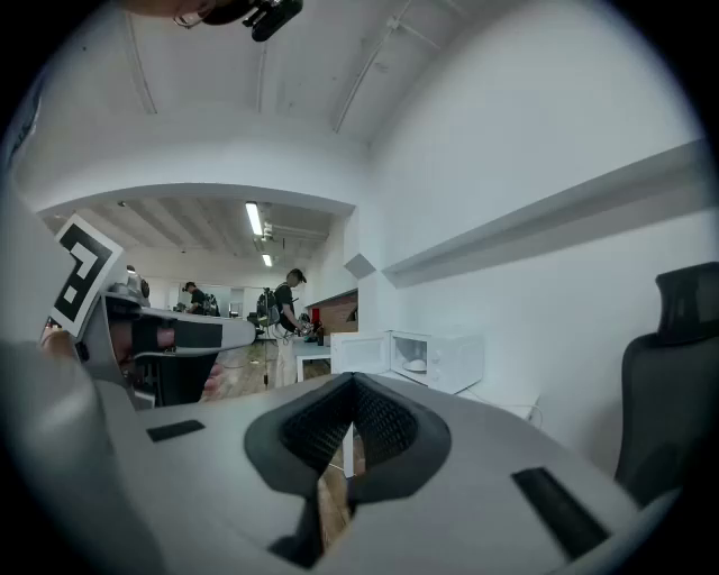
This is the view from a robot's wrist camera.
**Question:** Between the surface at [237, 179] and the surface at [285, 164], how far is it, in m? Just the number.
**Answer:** 0.461

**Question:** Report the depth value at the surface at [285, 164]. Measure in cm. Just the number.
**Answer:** 132.0

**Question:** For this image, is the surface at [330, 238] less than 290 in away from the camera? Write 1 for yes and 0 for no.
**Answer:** 1

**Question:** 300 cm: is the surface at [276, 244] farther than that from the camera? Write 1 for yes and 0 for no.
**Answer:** 1

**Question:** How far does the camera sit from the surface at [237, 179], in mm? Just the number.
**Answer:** 1136

